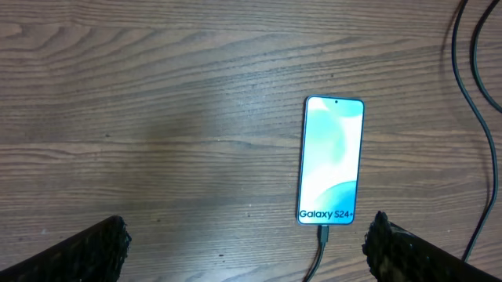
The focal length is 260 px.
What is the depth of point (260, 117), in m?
0.302
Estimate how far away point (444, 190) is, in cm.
35.0
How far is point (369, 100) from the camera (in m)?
0.322
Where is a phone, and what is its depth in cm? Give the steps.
Pixel: (333, 121)
Edge pixels: (325, 224), (335, 97)
Size in the image = √((335 - 325)² + (224 - 97)²) = 127 px
Real size ≈ 15.6 cm
Depth = focal length × real size / size in the image = 260 × 15.6 / 127 = 31.9 cm
